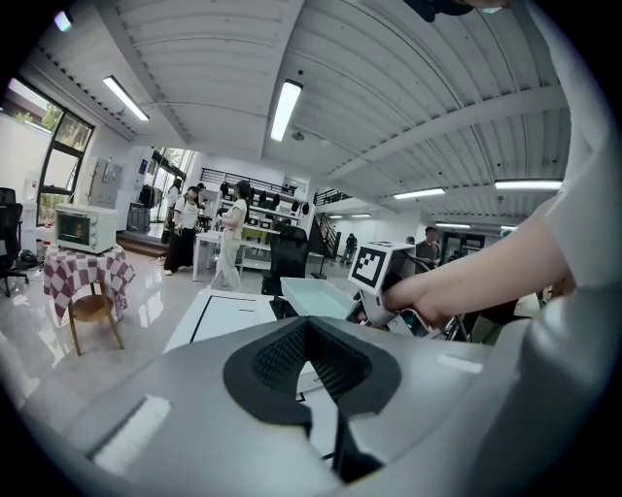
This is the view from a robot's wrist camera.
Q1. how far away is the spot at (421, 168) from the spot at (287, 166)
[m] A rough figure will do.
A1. 3.1 m

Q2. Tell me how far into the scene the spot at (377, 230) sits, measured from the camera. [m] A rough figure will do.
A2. 5.0 m

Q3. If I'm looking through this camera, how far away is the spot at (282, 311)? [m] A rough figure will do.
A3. 0.4 m

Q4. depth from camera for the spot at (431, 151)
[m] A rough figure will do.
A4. 1.8 m

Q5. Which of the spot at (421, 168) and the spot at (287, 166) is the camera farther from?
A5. The spot at (287, 166)

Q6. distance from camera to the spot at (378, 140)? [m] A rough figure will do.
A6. 2.0 m

